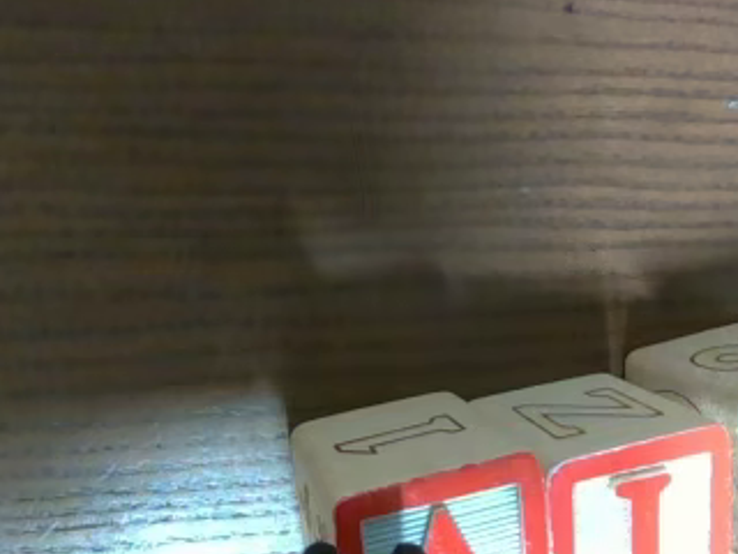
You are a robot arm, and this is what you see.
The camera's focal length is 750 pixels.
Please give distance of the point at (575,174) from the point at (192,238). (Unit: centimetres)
Approx. 7 centimetres

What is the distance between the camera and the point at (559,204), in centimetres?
Approx. 13 centimetres

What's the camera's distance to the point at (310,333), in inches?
Approx. 5 inches

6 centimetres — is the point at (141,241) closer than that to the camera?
No

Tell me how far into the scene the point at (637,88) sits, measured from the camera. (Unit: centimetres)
Approx. 13 centimetres

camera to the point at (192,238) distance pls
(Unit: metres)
Approx. 0.11 metres

